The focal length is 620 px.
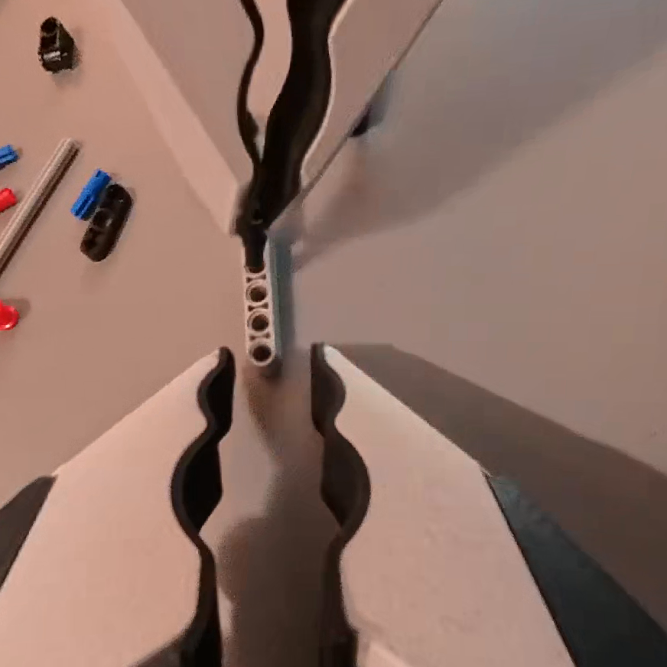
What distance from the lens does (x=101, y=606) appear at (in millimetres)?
67

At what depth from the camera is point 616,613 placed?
7.3 cm

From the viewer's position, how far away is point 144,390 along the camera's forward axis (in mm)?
161

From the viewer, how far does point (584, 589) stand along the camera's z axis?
76 millimetres

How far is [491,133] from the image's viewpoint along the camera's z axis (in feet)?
0.57
